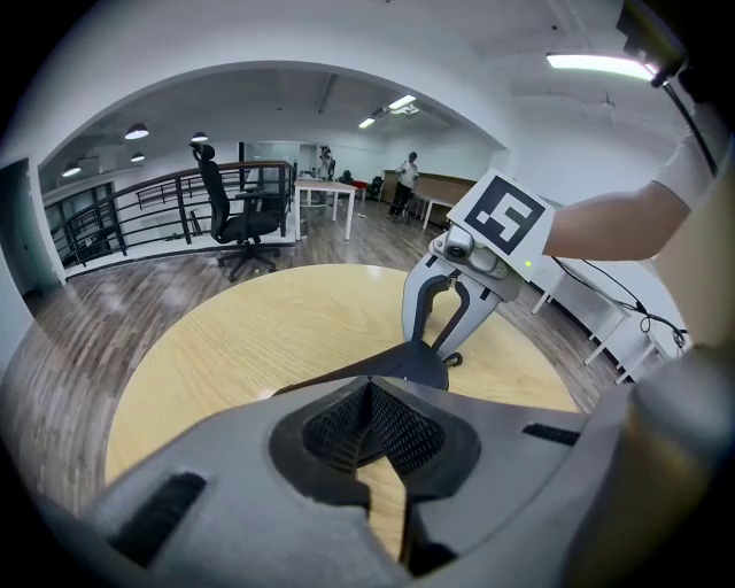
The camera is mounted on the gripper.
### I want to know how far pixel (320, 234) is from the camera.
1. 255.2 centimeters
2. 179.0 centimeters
1

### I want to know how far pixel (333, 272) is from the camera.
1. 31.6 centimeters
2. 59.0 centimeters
1

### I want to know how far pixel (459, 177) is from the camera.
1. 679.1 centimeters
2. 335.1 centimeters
2

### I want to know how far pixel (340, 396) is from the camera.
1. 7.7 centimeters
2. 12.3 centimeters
1

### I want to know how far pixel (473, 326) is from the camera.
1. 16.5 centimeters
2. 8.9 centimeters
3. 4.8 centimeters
1

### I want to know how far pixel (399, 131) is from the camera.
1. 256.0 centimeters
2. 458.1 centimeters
2

